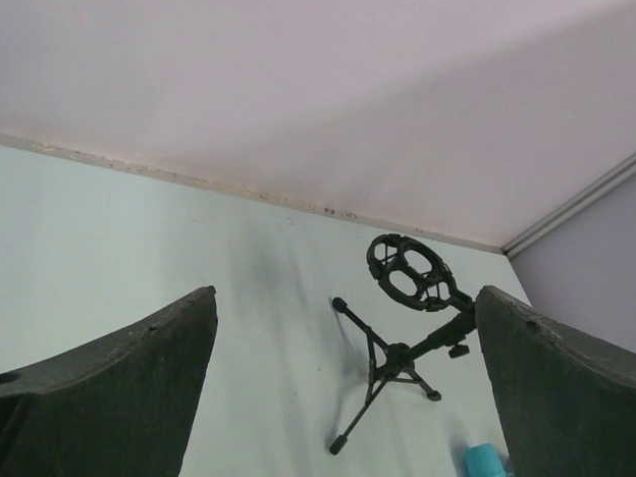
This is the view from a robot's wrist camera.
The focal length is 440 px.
measured depth of the point at [77, 78]:
461mm.
farther one between the point at [307, 90] and the point at [53, 407]:
The point at [307, 90].
camera-to-point at [607, 386] distance:
69mm.
the point at [82, 440] camera distance:
77mm.
viewer distance to the point at [4, 164]:
468mm.
